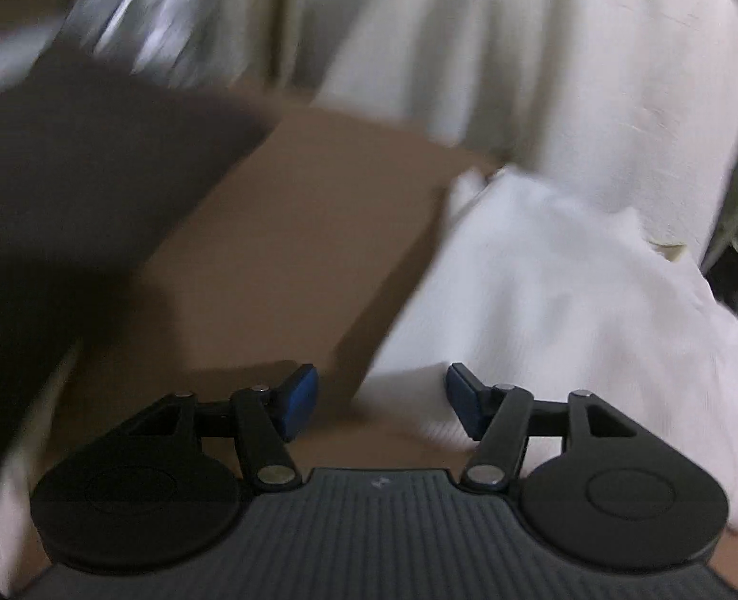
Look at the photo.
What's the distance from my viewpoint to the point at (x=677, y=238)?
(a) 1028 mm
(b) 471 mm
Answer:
(b) 471 mm
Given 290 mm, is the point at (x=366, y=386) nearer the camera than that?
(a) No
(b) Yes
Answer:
(b) Yes
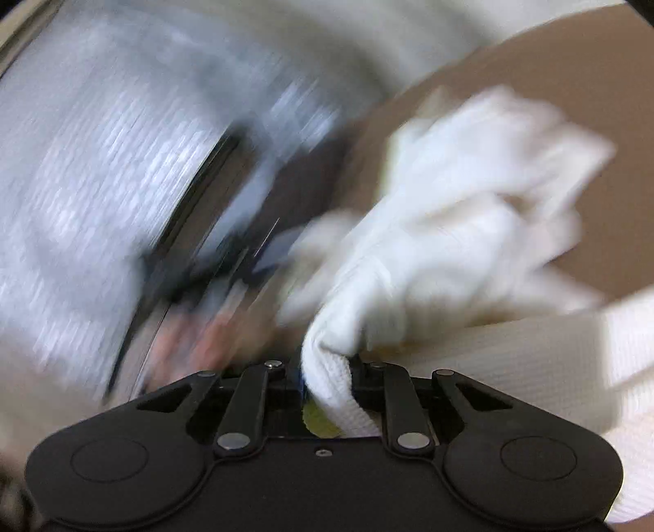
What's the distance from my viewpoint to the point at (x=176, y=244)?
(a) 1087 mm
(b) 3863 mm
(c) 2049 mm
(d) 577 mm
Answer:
(a) 1087 mm
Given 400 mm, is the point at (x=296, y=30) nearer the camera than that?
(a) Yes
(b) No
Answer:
(b) No
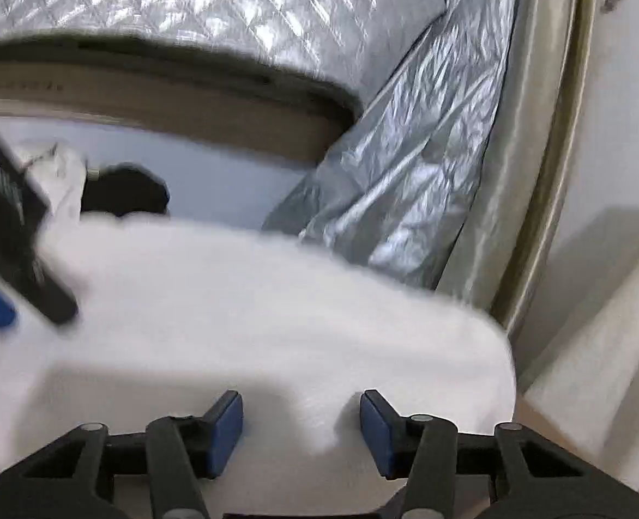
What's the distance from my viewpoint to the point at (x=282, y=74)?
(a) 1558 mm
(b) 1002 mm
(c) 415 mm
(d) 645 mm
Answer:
(d) 645 mm
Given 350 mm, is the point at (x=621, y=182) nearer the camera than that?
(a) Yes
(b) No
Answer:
(b) No
